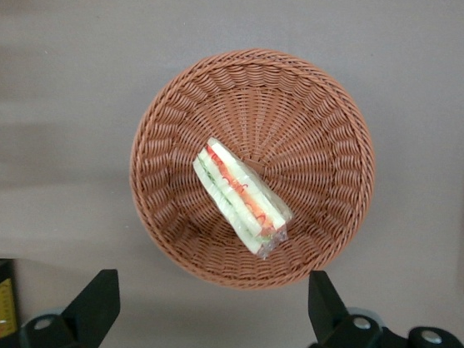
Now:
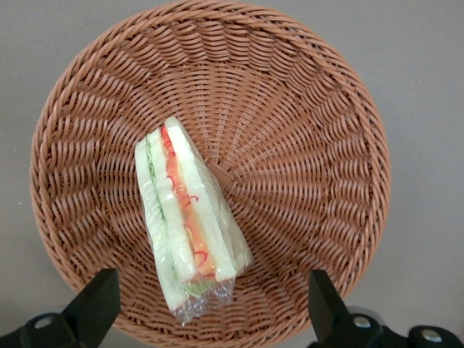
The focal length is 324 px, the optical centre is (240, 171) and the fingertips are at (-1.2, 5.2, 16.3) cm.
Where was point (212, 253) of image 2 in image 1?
[267, 214]
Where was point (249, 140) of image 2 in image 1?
[266, 136]
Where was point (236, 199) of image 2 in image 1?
[270, 178]
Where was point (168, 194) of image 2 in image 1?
[228, 188]
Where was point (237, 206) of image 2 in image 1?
[272, 183]
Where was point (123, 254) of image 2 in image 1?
[206, 238]
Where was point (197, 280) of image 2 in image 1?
[264, 232]
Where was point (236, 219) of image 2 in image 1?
[274, 191]
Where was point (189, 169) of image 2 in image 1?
[235, 169]
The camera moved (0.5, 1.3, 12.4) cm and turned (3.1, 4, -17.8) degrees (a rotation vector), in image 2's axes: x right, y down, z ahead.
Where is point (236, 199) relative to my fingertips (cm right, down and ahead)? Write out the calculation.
Same point in image 1: (270, 178)
Lens distortion: small
With the camera's turn undone = (270, 178) rotated by (-3.1, -4, 17.8) degrees = (241, 201)
Shift in x = 241 - 236 = 5 px, too small to triangulate
Depth by eye ≈ 30.3 cm
Right of the camera = (x - centre x) * depth / focal length = (236 - 240) * 30.3 / 324 = -0.4 cm
Down from the camera = (y - centre y) * depth / focal length = (199 - 171) * 30.3 / 324 = 2.6 cm
Offset = (right, down, depth) - fingertips = (-0.4, 2.6, 30.3) - (-1.2, 5.2, 16.3) = (0.8, -2.6, 14.0) cm
If I closed now, would that point be between the fingertips? no
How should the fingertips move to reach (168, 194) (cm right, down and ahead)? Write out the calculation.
Same point in image 1: (228, 188)
Lens distortion: small
With the camera's turn undone = (228, 188) rotated by (-3.1, -4, 17.8) degrees = (198, 197)
Shift in x = 198 - 168 = 30 px
Pixels from centre = 198 - 240 = -42 px
Depth = (focal length * move right - pixels from centre * move ahead) / shift = (324 * 0.5 - (-42) * 12.4) / 30 = (162 - (-520.8)) / 30 = 682.8 / 30 = 22.8 cm
Right of the camera = (x - centre x) * depth / focal length = (168 - 240) * 22.8 / 324 = -5.1 cm
Down from the camera = (y - centre y) * depth / focal length = (194 - 171) * 22.8 / 324 = 1.6 cm
Offset = (right, down, depth) - fingertips = (-5.1, 1.6, 22.8) - (-1.2, 5.2, 16.3) = (-3.9, -3.6, 6.5) cm
If I closed now, would that point be between the fingertips? no
